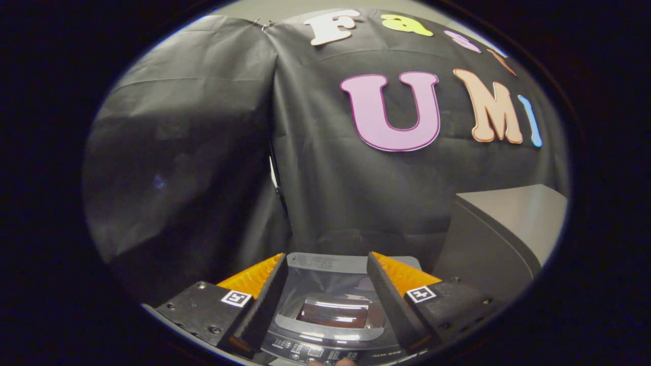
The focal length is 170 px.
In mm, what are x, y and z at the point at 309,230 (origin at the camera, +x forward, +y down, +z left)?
(382, 110, 46)

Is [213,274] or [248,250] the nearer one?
[213,274]

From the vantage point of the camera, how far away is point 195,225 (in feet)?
0.737

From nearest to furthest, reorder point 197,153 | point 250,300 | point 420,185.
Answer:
1. point 250,300
2. point 197,153
3. point 420,185

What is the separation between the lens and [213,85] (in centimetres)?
19.3

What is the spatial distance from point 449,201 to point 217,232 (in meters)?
0.484

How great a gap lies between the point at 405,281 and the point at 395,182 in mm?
256

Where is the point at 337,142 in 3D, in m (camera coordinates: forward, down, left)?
(0.328, -0.110, -0.016)

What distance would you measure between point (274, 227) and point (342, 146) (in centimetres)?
26.5

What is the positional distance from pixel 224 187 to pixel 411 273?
341 millimetres

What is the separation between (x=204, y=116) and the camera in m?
0.206

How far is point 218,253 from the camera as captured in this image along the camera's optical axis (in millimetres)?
262

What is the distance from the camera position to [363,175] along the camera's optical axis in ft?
1.073

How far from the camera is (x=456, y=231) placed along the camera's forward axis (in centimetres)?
25.4

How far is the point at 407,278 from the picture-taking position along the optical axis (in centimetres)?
9.1

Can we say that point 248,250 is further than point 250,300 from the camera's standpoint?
Yes

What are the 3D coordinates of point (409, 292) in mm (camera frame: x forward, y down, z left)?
(66, 65, -44)

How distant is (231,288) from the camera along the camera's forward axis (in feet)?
0.239

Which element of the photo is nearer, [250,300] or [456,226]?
[250,300]

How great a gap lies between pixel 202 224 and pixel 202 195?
2.50 inches

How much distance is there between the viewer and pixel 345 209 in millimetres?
356

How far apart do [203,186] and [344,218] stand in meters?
0.297

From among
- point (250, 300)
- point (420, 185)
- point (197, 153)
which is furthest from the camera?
point (420, 185)
